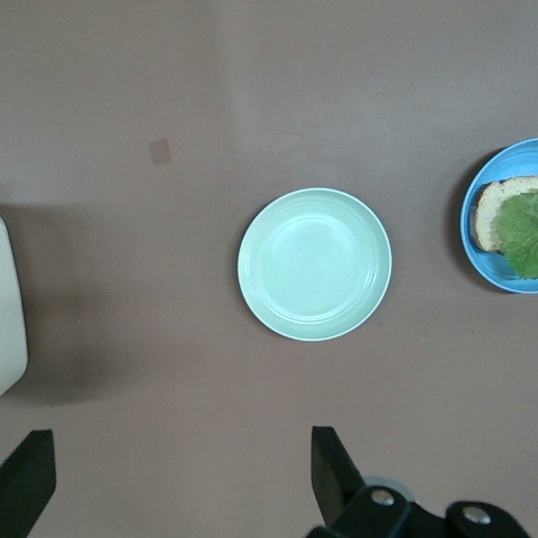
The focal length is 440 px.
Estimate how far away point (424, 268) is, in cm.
58.5
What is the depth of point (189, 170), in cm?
56.4
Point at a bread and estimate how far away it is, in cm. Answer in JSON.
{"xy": [497, 191], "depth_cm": 55.5}
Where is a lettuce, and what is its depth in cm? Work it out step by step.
Location: (531, 219)
Endpoints: (531, 192), (531, 278)
Size in pixels = 278 - 192 = 86 px
Physical size: about 11.0 cm
Depth = focal length * physical size / size in pixels = 440 * 11.0 / 86 = 56.3 cm
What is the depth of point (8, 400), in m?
0.610
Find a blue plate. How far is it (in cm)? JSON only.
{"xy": [537, 156], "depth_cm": 55.6}
